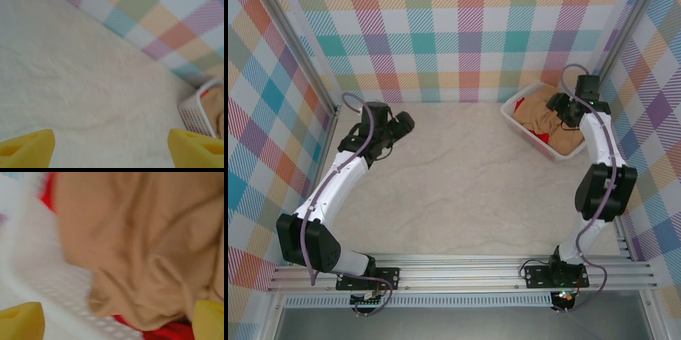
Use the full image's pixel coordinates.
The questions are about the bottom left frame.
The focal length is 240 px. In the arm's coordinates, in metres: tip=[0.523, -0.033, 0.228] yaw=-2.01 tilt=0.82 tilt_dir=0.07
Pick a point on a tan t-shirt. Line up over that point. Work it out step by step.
Tan t-shirt: pixel (154, 195)
Where the gripper would land: (177, 297)
Error right in the picture: about -0.011 m
Error up in the picture: about 0.075 m
Picture right, in the arm's axes = (cos(yaw), sin(yaw)) = (cos(-2.01), sin(-2.01)) = (-0.425, -0.905)
Picture up, in the arm's axes = (-sin(yaw), cos(yaw)) = (0.905, -0.425)
Move = error right * picture right + error up * picture up = -0.011 * (-0.425, -0.905) + 0.075 * (0.905, -0.425) = (0.073, -0.022) m
Goal = tip + move = (0.523, -0.033) + (0.073, -0.022) = (0.596, -0.055) m
Length of the move = sqrt(0.073^2 + (-0.022)^2) = 0.076 m
Already lined up (within 0.02 m)? 0.076 >= 0.02, so no
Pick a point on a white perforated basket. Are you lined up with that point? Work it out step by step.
White perforated basket: pixel (57, 283)
Where the gripper would land: (177, 297)
Error right in the picture: about -0.145 m
Error up in the picture: about 0.008 m
Picture right, in the arm's axes = (cos(yaw), sin(yaw)) = (cos(-2.01), sin(-2.01)) = (-0.425, -0.905)
Picture up, in the arm's axes = (-sin(yaw), cos(yaw)) = (0.905, -0.425)
Move = error right * picture right + error up * picture up = -0.145 * (-0.425, -0.905) + 0.008 * (0.905, -0.425) = (0.069, 0.128) m
Goal = tip + move = (0.523, -0.033) + (0.069, 0.128) = (0.592, 0.095) m
Length of the move = sqrt(0.069^2 + 0.128^2) = 0.145 m
Lined up (within 0.02 m)? 0.145 >= 0.02, so no
